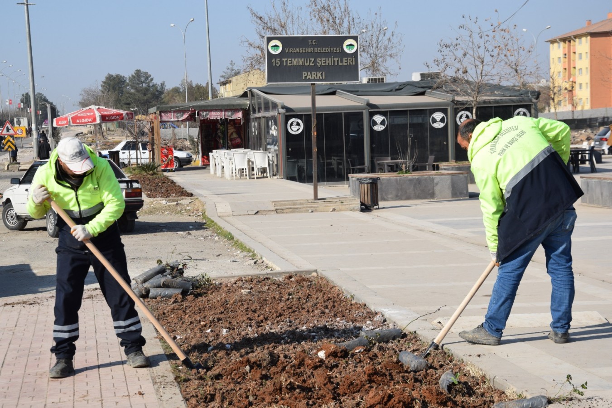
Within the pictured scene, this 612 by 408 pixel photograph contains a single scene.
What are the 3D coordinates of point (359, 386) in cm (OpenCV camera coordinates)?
(34, 115, 435)

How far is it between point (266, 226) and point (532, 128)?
346 inches

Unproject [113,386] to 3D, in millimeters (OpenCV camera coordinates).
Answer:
(-1293, 1221, 4645)

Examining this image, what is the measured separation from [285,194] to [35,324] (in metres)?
11.9

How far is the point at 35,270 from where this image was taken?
383 inches

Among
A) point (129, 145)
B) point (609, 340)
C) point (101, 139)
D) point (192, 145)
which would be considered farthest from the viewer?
point (101, 139)

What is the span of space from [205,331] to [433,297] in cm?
233

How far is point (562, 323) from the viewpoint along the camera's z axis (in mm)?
5051

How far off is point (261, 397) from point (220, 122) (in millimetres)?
30839

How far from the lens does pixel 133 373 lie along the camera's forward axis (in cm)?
487

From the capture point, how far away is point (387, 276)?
803 cm

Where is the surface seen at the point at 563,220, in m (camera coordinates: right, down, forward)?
(1.85, 0.12, 4.96)

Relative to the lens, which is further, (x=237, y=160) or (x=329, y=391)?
(x=237, y=160)

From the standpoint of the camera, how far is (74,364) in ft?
16.9

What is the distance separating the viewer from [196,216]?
16422 mm

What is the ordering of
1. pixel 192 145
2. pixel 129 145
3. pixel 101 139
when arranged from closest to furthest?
1. pixel 129 145
2. pixel 192 145
3. pixel 101 139

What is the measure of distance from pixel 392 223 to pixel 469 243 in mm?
2970

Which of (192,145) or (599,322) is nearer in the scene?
(599,322)

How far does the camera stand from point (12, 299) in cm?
765

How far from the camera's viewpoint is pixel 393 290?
7227mm

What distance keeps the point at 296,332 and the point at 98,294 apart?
9.35 feet

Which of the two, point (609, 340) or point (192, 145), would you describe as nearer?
point (609, 340)

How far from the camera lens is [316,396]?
4285 millimetres
